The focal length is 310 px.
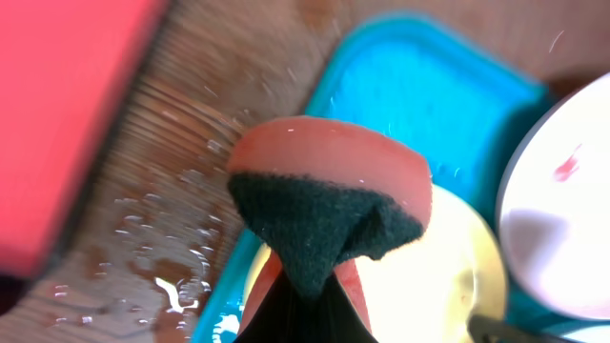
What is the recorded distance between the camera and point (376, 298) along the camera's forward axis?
237 millimetres

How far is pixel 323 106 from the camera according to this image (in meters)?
0.210

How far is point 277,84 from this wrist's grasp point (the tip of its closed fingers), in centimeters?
15.0

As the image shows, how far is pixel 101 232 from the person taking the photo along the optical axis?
0.704ft

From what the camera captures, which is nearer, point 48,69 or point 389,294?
point 48,69

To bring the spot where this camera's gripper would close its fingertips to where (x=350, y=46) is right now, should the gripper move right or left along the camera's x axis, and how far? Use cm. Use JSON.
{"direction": "right", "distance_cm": 3.1}

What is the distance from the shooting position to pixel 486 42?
218 mm

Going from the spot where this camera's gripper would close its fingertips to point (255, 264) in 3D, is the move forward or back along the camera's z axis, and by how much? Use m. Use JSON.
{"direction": "forward", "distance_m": 0.130}

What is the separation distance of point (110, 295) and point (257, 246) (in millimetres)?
113

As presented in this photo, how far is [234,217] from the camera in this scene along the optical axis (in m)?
0.222

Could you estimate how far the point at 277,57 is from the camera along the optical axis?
0.208 meters

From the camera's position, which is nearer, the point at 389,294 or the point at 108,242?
the point at 108,242

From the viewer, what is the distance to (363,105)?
0.702 feet

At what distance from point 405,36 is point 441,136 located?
0.074 m

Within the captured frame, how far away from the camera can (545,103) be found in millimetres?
225

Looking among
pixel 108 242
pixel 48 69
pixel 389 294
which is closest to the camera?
pixel 48 69

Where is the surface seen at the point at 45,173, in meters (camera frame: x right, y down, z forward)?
(-0.171, 0.001, 0.201)

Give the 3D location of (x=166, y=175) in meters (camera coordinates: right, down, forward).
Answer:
(-0.096, 0.002, 0.213)

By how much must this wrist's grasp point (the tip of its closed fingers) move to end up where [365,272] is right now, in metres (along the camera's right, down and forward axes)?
(0.046, 0.042, 0.138)

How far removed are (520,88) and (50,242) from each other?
34.2 cm

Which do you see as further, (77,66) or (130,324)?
(130,324)

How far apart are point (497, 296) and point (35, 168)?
340 millimetres

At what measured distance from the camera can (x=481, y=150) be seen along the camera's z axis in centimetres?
22.6

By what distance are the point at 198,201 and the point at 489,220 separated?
0.217m

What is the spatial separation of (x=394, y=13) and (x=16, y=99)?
0.251 m

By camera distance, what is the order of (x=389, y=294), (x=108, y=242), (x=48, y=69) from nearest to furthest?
(x=48, y=69), (x=108, y=242), (x=389, y=294)

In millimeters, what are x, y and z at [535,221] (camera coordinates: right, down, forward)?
(173, 37, 232)
